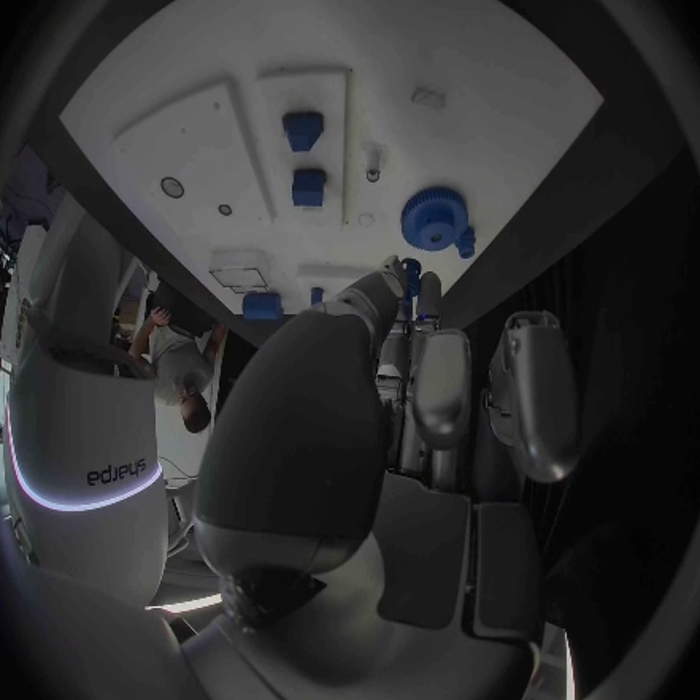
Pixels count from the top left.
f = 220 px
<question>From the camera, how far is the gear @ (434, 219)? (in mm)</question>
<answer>It's roughly 154 millimetres from the lens.</answer>
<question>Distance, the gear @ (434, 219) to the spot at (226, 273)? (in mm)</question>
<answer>About 231 millimetres.</answer>
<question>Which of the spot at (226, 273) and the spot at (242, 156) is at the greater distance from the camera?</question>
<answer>That's the spot at (226, 273).</answer>
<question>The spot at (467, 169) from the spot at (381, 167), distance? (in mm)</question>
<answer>approx 66 millimetres</answer>
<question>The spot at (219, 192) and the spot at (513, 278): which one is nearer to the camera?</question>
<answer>The spot at (219, 192) is the nearer one.</answer>
